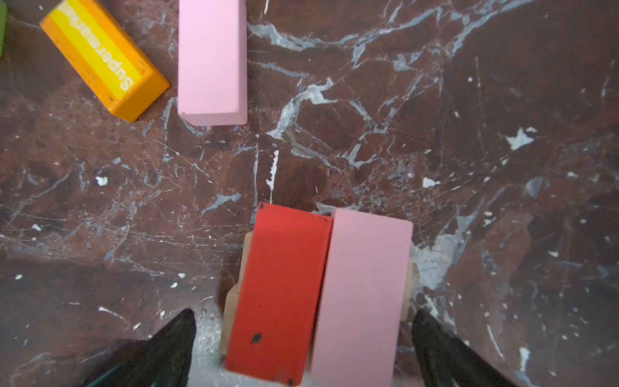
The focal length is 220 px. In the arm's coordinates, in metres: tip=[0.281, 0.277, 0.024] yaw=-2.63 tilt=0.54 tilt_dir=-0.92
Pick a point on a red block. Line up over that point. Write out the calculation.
Red block: pixel (281, 284)
Spot straight below the gripper: (299, 319)
Offset right in the picture ≈ -0.006 m
Offset up in the picture ≈ 0.018 m
Picture right, in the arm's axes = (cos(yaw), sin(yaw)) = (cos(-2.63), sin(-2.63)) = (-0.872, -0.490)
Picture up, in the arm's axes = (-sin(yaw), cos(yaw)) = (0.490, -0.872)
Move = offset right × picture right + offset up × picture up = -0.006 × (-0.872, -0.490) + 0.018 × (0.490, -0.872) = (0.014, -0.013) m
Goal = tip + move = (0.281, 0.277) + (0.014, -0.013) = (0.295, 0.264) m
Length of the move = √(0.014² + (-0.013)²) = 0.019 m
Lined up already (within 0.02 m)? 0.019 < 0.02, so yes
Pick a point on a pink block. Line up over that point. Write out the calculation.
Pink block: pixel (362, 288)
Spot straight below the gripper: (299, 319)
Offset right in the picture ≈ 0.025 m
Offset up in the picture ≈ 0.017 m
Picture right, in the arm's axes = (cos(yaw), sin(yaw)) = (cos(-2.63), sin(-2.63)) = (-0.872, -0.490)
Picture up, in the arm's axes = (-sin(yaw), cos(yaw)) = (0.490, -0.872)
Move = offset right × picture right + offset up × picture up = 0.025 × (-0.872, -0.490) + 0.017 × (0.490, -0.872) = (-0.013, -0.027) m
Goal = tip + move = (0.281, 0.277) + (-0.013, -0.027) = (0.268, 0.250) m
Length of the move = √((-0.013)² + (-0.027)²) = 0.030 m
Lined up already (within 0.02 m)? 0.030 ≥ 0.02, so no
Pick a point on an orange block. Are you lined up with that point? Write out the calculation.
Orange block: pixel (100, 56)
Spot straight below the gripper: (299, 319)
Offset right in the picture ≈ -0.096 m
Offset up in the picture ≈ 0.113 m
Picture right, in the arm's axes = (cos(yaw), sin(yaw)) = (cos(-2.63), sin(-2.63)) = (-0.872, -0.490)
Picture up, in the arm's axes = (-sin(yaw), cos(yaw)) = (0.490, -0.872)
Move = offset right × picture right + offset up × picture up = -0.096 × (-0.872, -0.490) + 0.113 × (0.490, -0.872) = (0.139, -0.051) m
Goal = tip + move = (0.281, 0.277) + (0.139, -0.051) = (0.420, 0.226) m
Length of the move = √(0.139² + (-0.051)²) = 0.148 m
Lined up (within 0.02 m)? 0.148 ≥ 0.02, so no
